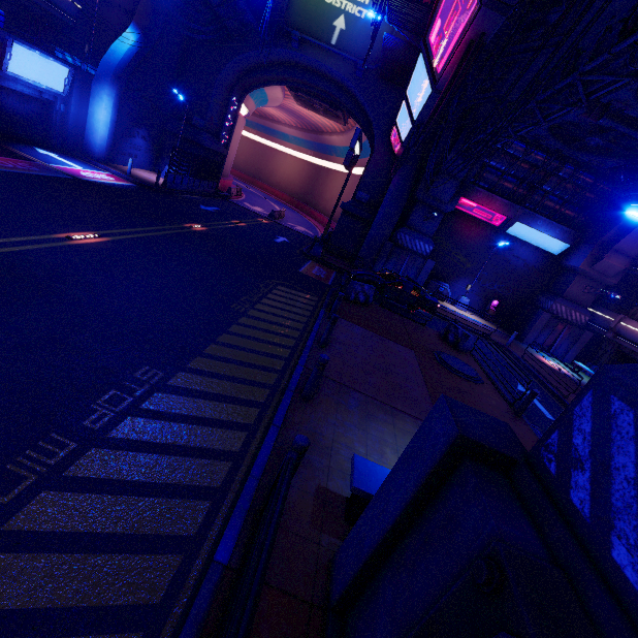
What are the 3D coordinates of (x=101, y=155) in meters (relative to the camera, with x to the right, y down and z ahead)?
(-14.19, -10.66, 21.43)

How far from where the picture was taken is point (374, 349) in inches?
450

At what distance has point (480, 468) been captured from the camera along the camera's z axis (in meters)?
2.68

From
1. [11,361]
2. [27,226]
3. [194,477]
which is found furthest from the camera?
[27,226]

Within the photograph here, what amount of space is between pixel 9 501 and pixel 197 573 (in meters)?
2.17

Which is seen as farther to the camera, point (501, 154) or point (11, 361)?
point (501, 154)

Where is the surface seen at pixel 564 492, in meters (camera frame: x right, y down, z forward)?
(1.72, 1.22, 2.33)

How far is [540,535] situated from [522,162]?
27.7m

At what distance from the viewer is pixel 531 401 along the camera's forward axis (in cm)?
1100

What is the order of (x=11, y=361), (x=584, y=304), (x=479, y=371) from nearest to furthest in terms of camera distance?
1. (x=11, y=361)
2. (x=479, y=371)
3. (x=584, y=304)

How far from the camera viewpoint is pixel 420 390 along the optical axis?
995 cm

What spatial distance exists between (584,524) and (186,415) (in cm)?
527

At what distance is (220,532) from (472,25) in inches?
421

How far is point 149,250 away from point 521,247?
2741 cm

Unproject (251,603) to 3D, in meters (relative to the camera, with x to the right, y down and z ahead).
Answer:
(-0.48, 2.01, 2.31)

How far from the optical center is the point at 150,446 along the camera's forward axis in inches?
188

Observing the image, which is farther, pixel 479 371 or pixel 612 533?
pixel 479 371

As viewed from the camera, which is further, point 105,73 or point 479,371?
point 105,73

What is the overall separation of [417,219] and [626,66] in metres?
16.4

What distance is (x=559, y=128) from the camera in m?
18.2

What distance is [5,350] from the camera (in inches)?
207

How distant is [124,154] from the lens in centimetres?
2357

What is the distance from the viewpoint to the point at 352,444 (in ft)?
21.0
